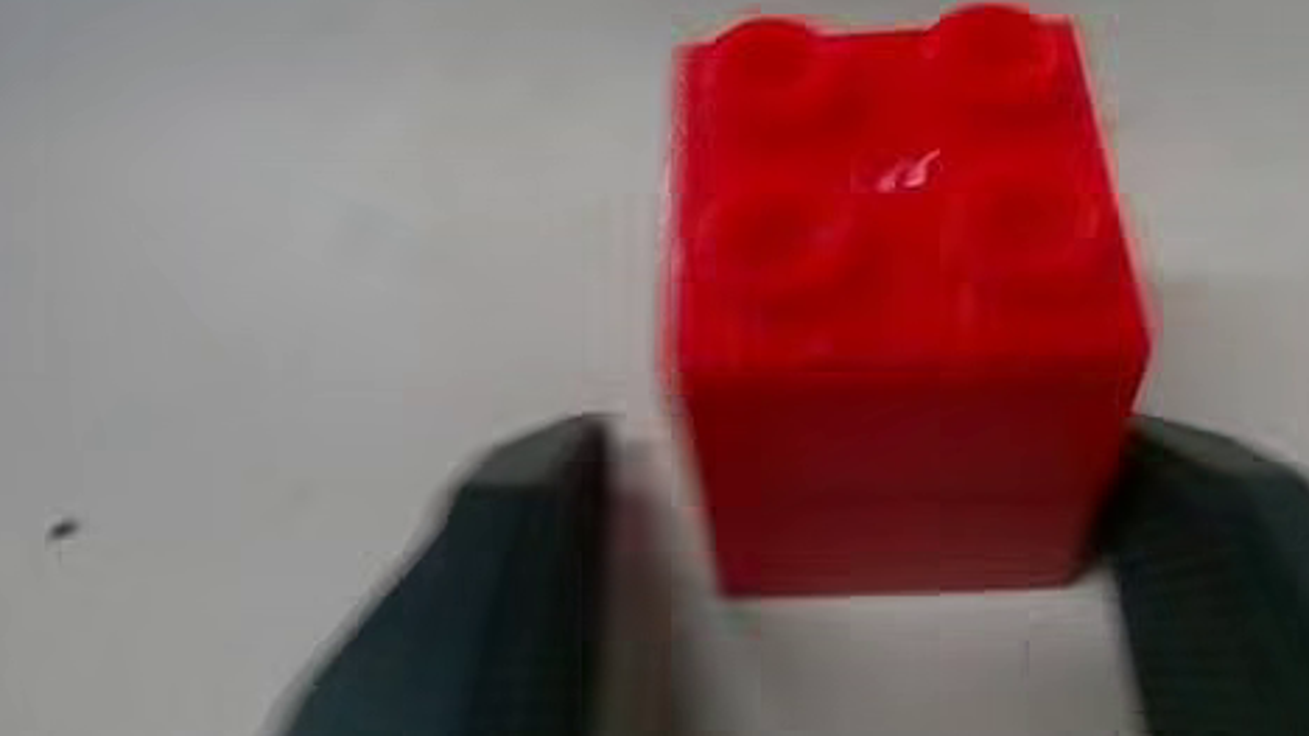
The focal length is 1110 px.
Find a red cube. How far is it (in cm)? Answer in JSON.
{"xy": [902, 298], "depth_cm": 7.9}
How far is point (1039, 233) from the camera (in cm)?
8.1
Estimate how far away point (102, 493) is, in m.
0.112
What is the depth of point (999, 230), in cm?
8.0
